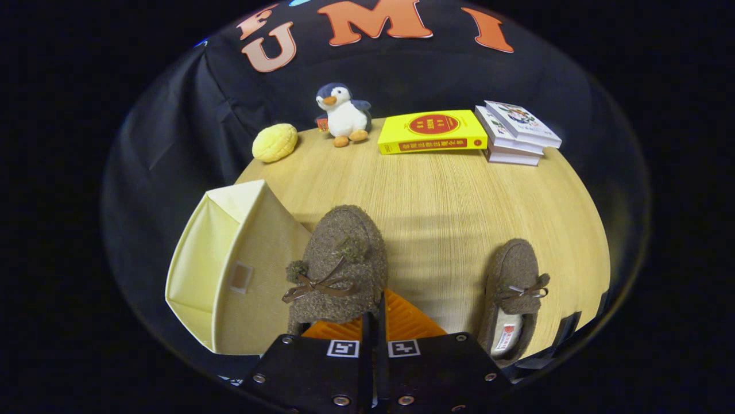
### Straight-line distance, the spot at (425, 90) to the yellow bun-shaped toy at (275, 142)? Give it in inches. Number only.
22.0

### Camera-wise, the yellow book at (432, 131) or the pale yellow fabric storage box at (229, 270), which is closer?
pale yellow fabric storage box

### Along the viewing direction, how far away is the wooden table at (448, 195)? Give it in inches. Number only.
13.4

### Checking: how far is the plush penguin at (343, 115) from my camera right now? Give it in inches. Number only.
18.4

